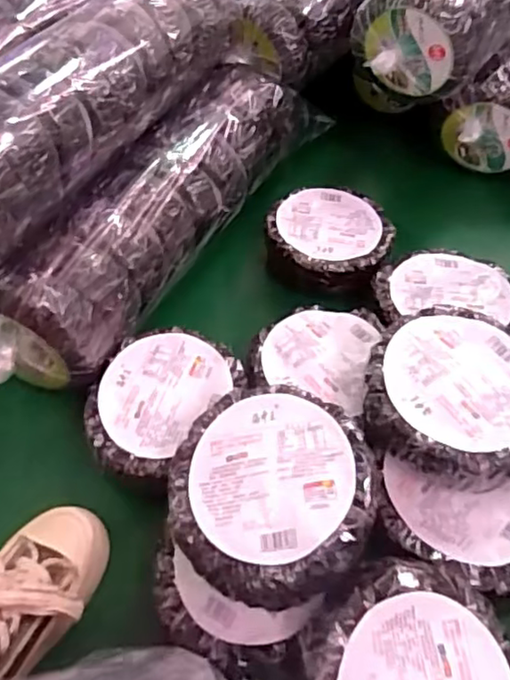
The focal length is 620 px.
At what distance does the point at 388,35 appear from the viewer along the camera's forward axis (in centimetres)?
85.2

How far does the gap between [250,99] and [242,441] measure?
56.7 cm

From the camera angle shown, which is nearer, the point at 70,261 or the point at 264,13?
the point at 70,261

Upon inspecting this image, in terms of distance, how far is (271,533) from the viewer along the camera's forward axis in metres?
0.586

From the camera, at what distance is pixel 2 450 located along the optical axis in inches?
32.46

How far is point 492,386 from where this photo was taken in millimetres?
660

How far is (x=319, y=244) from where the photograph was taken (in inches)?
34.41

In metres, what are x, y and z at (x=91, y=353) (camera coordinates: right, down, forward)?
(-0.192, 0.011, 0.739)

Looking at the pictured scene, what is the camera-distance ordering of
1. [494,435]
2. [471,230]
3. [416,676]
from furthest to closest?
1. [471,230]
2. [494,435]
3. [416,676]

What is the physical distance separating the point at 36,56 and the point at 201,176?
0.271 m

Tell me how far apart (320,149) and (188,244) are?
0.431 meters

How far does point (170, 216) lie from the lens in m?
0.804

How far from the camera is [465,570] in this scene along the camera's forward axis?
63.7 cm

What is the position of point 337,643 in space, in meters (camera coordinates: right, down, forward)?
(0.063, 0.226, 0.559)

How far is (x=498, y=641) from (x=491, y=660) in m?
0.017

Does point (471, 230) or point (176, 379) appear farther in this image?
point (471, 230)

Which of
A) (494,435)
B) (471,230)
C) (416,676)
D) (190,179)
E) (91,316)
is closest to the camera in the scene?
(416,676)

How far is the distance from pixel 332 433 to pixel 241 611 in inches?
6.85

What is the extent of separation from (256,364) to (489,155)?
1.830ft

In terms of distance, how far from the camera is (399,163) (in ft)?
3.649

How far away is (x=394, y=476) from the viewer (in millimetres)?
686

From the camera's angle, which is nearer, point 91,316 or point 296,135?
point 91,316

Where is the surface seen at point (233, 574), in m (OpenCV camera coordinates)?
(-0.019, 0.186, 0.579)
